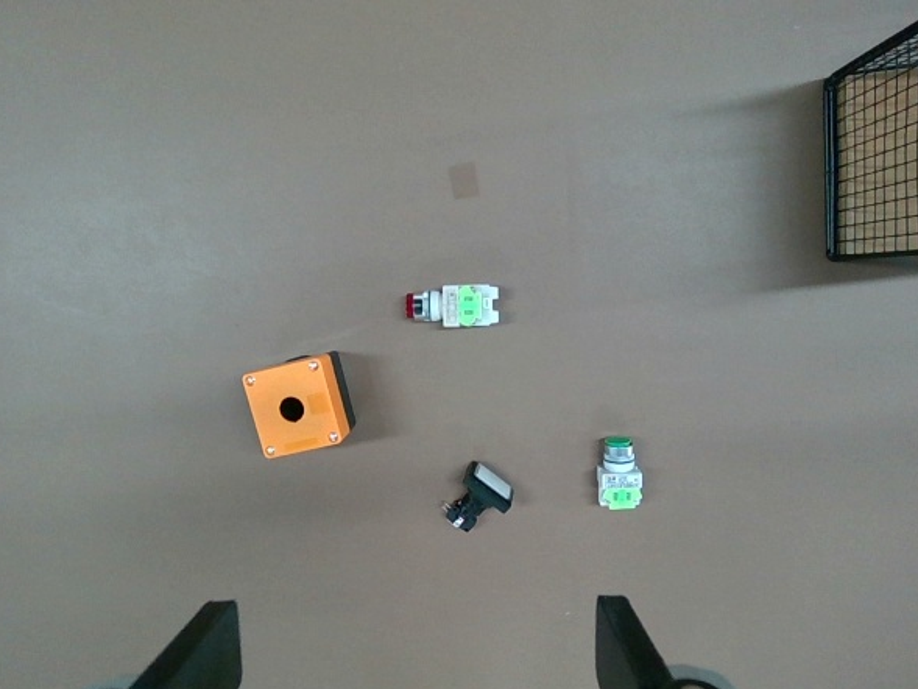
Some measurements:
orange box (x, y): column 295, row 404
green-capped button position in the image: column 619, row 473
